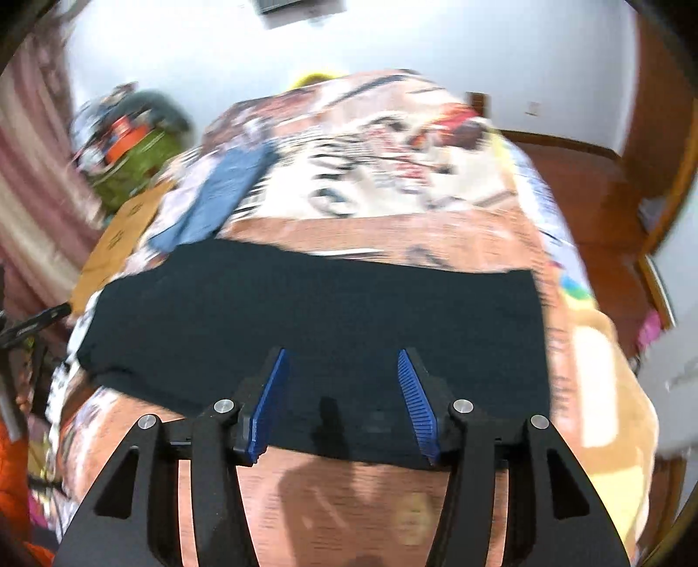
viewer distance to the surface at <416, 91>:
18 inches
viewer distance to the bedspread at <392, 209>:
13 inches
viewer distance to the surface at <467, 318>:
8 inches
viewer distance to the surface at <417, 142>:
16 inches
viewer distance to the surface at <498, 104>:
43 inches
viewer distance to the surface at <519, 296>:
8 inches
